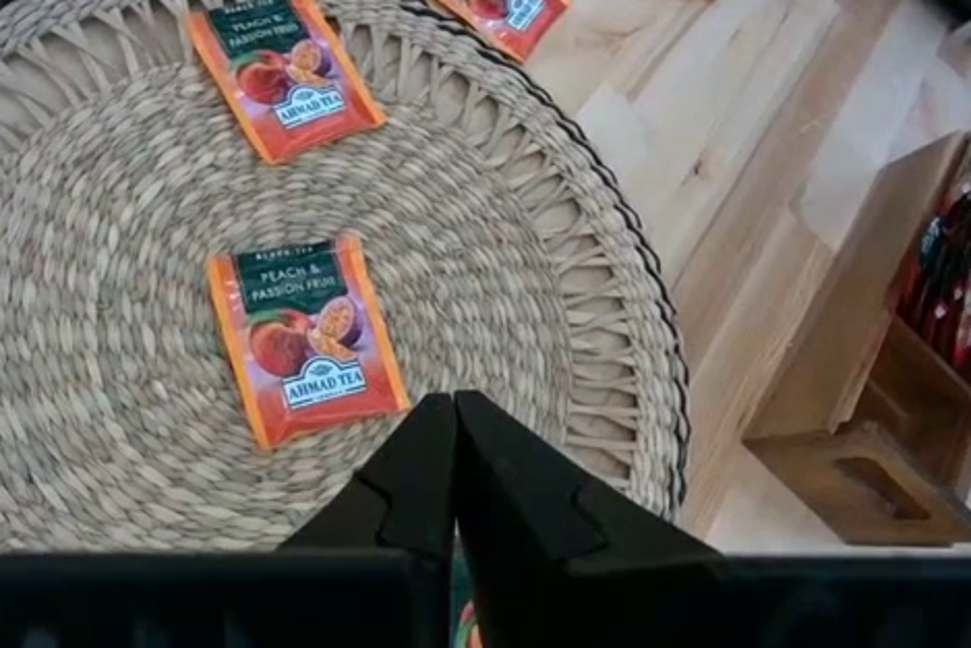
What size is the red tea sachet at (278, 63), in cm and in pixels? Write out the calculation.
Physical size ≈ 7.5 cm
Endpoints: (244, 3), (323, 141)
Size in the image = √((323 - 244)² + (141 - 3)²) = 159 px
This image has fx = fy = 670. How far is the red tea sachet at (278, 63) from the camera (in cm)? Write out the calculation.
Depth = focal length · physical size / size in the image = 670 · 7.5 / 159 = 31.6 cm
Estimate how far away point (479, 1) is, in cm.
35.8
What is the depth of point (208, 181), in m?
0.28
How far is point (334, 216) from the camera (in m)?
0.29
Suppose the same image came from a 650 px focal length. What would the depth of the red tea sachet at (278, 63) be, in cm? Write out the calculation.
Depth = focal length · physical size / size in the image = 650 · 7.5 / 159 = 30.7 cm
